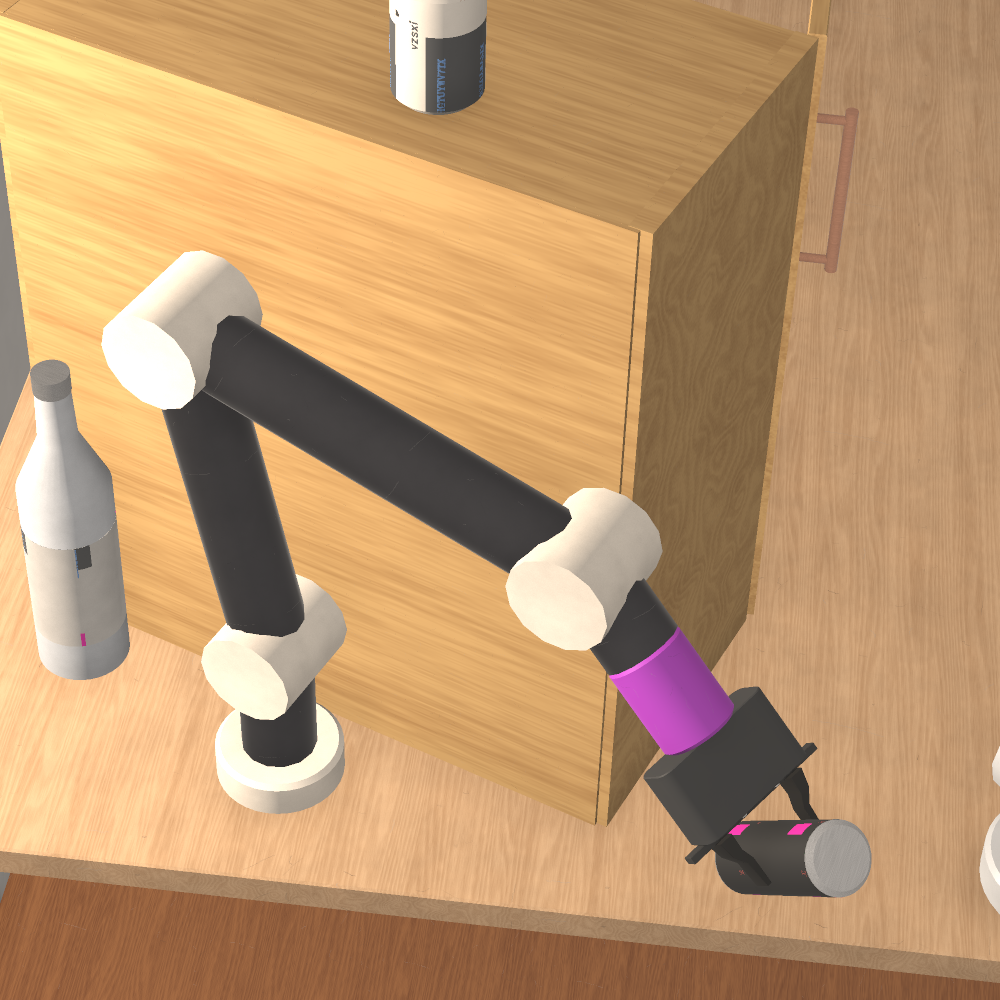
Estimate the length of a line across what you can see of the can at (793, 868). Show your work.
True size: about 5.2 cm
Edges: (793, 820), (793, 895)
Size in pixels = 895 - 820 = 75 px
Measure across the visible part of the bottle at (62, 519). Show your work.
True size: about 7.5 cm
Edges: (20, 525), (115, 513)
Size in pixels = sqrt((115 - 20)^2 + (525 - 513)^2) = 96 px
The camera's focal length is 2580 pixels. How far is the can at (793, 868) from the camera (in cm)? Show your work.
Distance from the camera = focal length * true size / size in pixels = 2580 * 5.2 / 75 = 178.9 cm
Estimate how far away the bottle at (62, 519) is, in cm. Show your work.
Distance from the camera = focal length * true size / size in pixels = 2580 * 7.5 / 96 = 201.6 cm
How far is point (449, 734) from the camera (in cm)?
205.5
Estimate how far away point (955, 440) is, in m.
2.381
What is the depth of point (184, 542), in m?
2.074
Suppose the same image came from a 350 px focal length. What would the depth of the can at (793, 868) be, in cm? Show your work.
Distance from the camera = focal length * true size / size in pixels = 350 * 5.2 / 75 = 24.3 cm
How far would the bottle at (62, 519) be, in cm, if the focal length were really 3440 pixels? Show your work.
Distance from the camera = focal length * true size / size in pixels = 3440 * 7.5 / 96 = 268.8 cm
